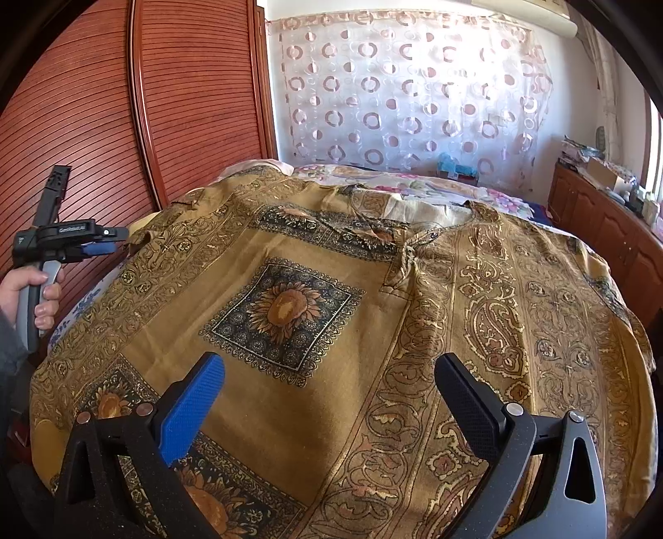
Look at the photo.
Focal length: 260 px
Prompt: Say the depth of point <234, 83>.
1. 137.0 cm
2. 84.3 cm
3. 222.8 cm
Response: 2.

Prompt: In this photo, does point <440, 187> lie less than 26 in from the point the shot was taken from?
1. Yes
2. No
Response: 2.

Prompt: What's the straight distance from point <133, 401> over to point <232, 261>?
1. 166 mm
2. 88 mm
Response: 1.

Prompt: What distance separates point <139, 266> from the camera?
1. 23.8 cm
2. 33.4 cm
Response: 1.

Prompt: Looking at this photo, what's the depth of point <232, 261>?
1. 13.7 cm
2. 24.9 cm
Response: 2.

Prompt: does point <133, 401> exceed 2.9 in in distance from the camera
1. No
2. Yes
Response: 2.

